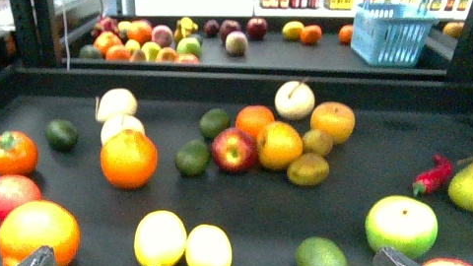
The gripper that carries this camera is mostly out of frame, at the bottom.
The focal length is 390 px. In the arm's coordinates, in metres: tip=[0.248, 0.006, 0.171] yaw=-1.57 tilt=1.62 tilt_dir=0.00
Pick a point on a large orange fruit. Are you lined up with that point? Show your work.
Large orange fruit: pixel (37, 232)
Going straight down, the gripper lands: below the picture
Error right in the picture ~ -0.181 m
Error up in the picture ~ 0.297 m
Picture right, in the arm's axes = (cos(yaw), sin(yaw)) = (cos(-1.57), sin(-1.57)) = (0.001, -1.000)
Picture up, in the arm's axes = (-sin(yaw), cos(yaw)) = (1.000, 0.001)
Move = error right * picture right + error up * picture up = -0.181 * (0.001, -1.000) + 0.297 * (1.000, 0.001) = (0.297, 0.181) m
New position = tip + move = (0.248, 0.006) + (0.297, 0.181) = (0.545, 0.187) m
Distance to move = sqrt(0.297**2 + 0.181**2) = 0.348 m
Lined up (within 0.02 m)? 0.348 >= 0.02, so no
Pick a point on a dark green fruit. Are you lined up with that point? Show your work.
Dark green fruit: pixel (322, 265)
Going straight down, the gripper lands: below the picture
Error right in the picture ~ 0.152 m
Error up in the picture ~ 0.279 m
Picture right, in the arm's axes = (cos(yaw), sin(yaw)) = (cos(-1.57), sin(-1.57)) = (0.001, -1.000)
Picture up, in the arm's axes = (-sin(yaw), cos(yaw)) = (1.000, 0.001)
Move = error right * picture right + error up * picture up = 0.152 * (0.001, -1.000) + 0.279 * (1.000, 0.001) = (0.279, -0.152) m
New position = tip + move = (0.248, 0.006) + (0.279, -0.152) = (0.527, -0.146) m
Distance to move = sqrt(0.279**2 + (-0.152)**2) = 0.318 m
Lined up (within 0.02 m)? 0.318 >= 0.02, so no
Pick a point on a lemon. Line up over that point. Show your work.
Lemon: pixel (209, 251)
Going straight down, the gripper lands: below the picture
Error right in the picture ~ 0.020 m
Error up in the picture ~ 0.302 m
Picture right, in the arm's axes = (cos(yaw), sin(yaw)) = (cos(-1.57), sin(-1.57)) = (0.001, -1.000)
Picture up, in the arm's axes = (-sin(yaw), cos(yaw)) = (1.000, 0.001)
Move = error right * picture right + error up * picture up = 0.020 * (0.001, -1.000) + 0.302 * (1.000, 0.001) = (0.302, -0.020) m
New position = tip + move = (0.248, 0.006) + (0.302, -0.020) = (0.550, -0.014) m
Distance to move = sqrt(0.302**2 + (-0.020)**2) = 0.303 m
Lined up before the move (within 0.02 m)? 0.303 >= 0.02, so no
